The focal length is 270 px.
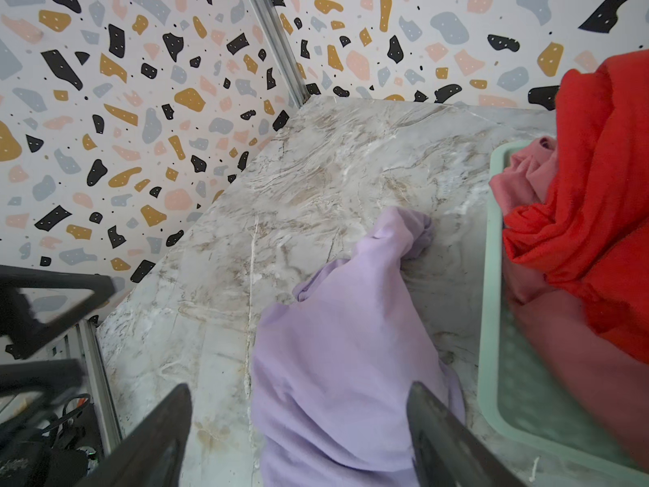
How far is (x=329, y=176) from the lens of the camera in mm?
502

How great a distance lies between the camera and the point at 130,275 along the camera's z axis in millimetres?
589

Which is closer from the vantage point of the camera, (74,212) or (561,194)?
(561,194)

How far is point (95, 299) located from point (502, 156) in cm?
38.9

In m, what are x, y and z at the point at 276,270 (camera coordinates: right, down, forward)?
(-0.079, 0.040, 0.426)

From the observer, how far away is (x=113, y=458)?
0.059 metres

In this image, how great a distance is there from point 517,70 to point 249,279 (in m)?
0.495

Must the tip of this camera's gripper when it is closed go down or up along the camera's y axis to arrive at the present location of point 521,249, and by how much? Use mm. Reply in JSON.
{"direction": "up", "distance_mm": 45}

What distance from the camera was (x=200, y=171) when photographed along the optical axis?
626 mm

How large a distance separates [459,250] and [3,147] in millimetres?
697

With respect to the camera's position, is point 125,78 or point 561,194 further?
point 125,78

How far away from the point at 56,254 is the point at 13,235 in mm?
68

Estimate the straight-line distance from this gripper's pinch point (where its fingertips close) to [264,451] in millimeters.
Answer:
268

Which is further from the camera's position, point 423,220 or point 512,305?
point 423,220

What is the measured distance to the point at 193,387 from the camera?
0.365 metres

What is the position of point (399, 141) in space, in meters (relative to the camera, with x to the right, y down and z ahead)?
(0.126, -0.165, 0.486)

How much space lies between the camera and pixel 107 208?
1.694ft

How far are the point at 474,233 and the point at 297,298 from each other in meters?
0.238

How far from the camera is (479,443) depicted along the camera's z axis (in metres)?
0.072

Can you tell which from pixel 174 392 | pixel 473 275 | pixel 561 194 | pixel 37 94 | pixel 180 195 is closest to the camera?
pixel 174 392

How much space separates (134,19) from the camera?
453 millimetres

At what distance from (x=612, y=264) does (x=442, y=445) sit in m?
0.222

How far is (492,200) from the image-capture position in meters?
0.273

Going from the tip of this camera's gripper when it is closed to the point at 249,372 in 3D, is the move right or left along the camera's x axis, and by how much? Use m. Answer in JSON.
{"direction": "left", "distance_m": 0.090}

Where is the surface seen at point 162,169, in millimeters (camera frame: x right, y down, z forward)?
(-358, -152, 566)

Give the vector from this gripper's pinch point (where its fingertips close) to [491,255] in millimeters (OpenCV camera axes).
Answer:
(150, -41, 154)

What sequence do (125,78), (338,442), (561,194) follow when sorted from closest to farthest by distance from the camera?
(561,194) → (338,442) → (125,78)
